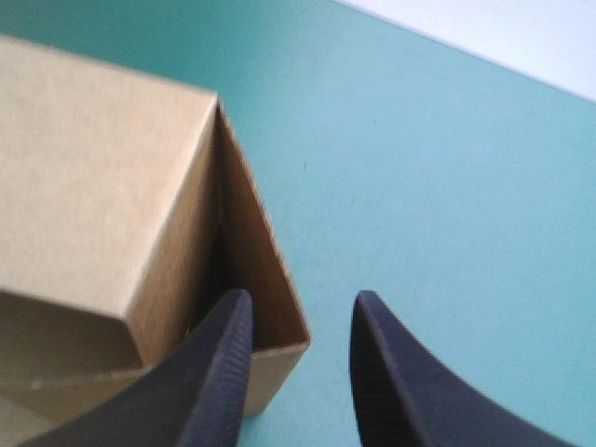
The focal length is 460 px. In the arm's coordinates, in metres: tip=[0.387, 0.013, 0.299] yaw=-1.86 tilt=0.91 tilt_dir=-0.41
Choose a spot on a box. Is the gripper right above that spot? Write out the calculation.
Box: pixel (128, 196)
Where the gripper would land: (244, 416)
Error right in the picture ≈ -0.056 m
Error up in the picture ≈ 0.046 m
Picture right, in the arm's axes = (cos(yaw), sin(yaw)) = (cos(-1.86), sin(-1.86)) = (-0.285, -0.958)
Picture up, in the arm's axes = (-sin(yaw), cos(yaw)) = (0.958, -0.285)
Move = error right · picture right + error up · picture up = -0.056 · (-0.285, -0.958) + 0.046 · (0.958, -0.285) = (0.060, 0.041) m
Target = tip + move = (0.387, 0.013) + (0.060, 0.041) = (0.447, 0.054) m
Length of the move = √(0.060² + 0.041²) = 0.073 m
Lined up (within 0.02 m)? 0.073 ≥ 0.02, so no
